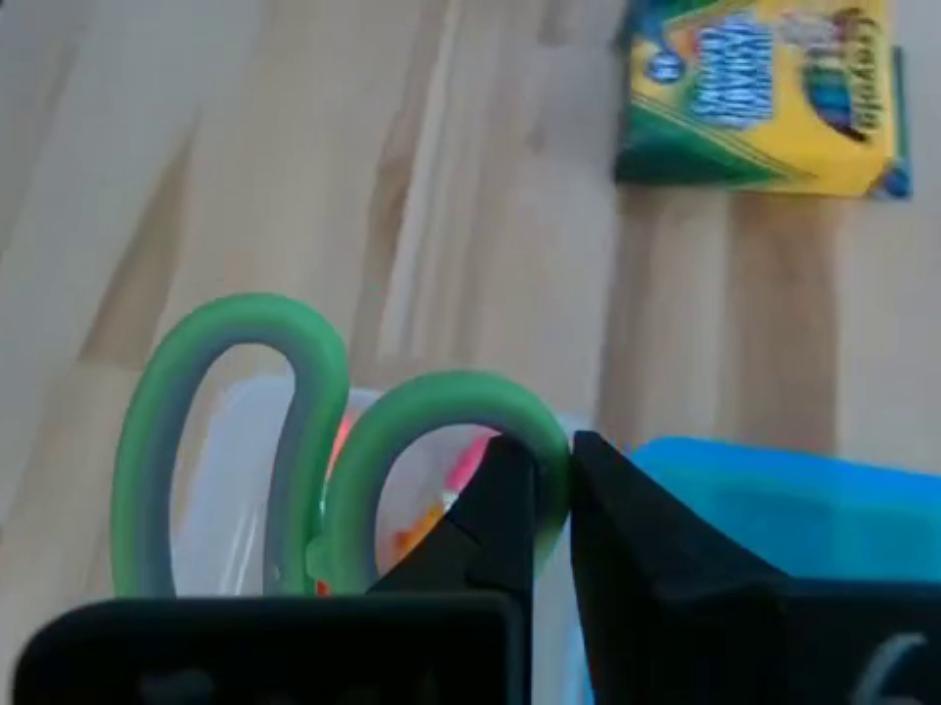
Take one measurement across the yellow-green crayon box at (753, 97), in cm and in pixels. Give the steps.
Real size ~ 10.0 cm
Edge pixels: (628, 97), (896, 97)
Size in pixels = 896 - 628 = 268 px
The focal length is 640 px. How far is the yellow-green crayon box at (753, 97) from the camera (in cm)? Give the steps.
Distance from the camera = focal length * real size / size in pixels = 640 * 10.0 / 268 = 23.9 cm
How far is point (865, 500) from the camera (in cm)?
22.0
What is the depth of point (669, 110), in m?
0.246
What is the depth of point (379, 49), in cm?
30.0
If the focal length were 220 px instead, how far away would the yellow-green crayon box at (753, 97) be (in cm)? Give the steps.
Distance from the camera = focal length * real size / size in pixels = 220 * 10.0 / 268 = 8.2 cm
